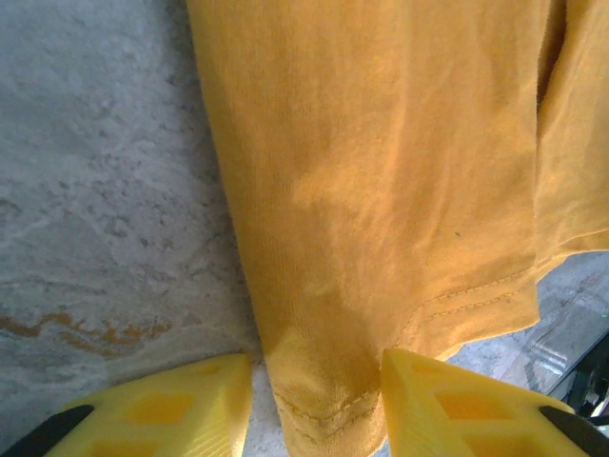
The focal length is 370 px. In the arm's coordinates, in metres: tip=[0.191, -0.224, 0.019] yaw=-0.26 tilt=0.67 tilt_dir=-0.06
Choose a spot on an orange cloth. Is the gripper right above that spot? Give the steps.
Orange cloth: pixel (406, 189)
Where the gripper would land: (314, 369)
Offset right in the picture ≈ 0.028 m
Offset up in the picture ≈ 0.043 m
Picture right, in the arm's axes = (cos(yaw), sin(yaw)) = (cos(-0.26), sin(-0.26)) = (0.966, -0.257)
Picture up, in the arm's axes = (-sin(yaw), cos(yaw)) = (0.257, 0.966)
Move = offset right × picture right + offset up × picture up = 0.028 × (0.966, -0.257) + 0.043 × (0.257, 0.966) = (0.038, 0.034) m
New position = tip + move = (0.191, -0.224) + (0.038, 0.034) = (0.229, -0.190) m
Distance to move = √(0.038² + 0.034²) = 0.051 m
Lined up (within 0.02 m)? 0.051 ≥ 0.02, so no
